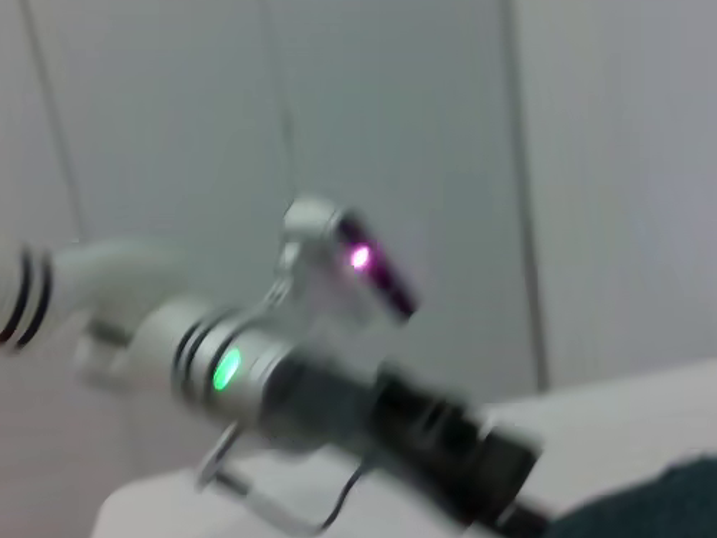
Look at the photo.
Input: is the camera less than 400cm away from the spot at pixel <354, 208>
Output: Yes
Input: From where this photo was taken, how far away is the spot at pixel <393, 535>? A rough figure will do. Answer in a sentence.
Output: The depth is 66cm.
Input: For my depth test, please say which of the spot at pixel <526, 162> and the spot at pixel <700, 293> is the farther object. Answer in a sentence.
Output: The spot at pixel <526, 162> is deeper.
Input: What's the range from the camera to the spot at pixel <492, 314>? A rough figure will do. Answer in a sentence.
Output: It's roughly 148cm from the lens.
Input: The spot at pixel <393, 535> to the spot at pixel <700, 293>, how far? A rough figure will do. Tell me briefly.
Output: Close to 39cm.
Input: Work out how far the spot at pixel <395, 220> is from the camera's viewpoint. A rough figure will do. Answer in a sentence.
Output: Its depth is about 144cm.
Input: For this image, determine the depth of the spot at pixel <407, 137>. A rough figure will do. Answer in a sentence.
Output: It's about 140cm away.
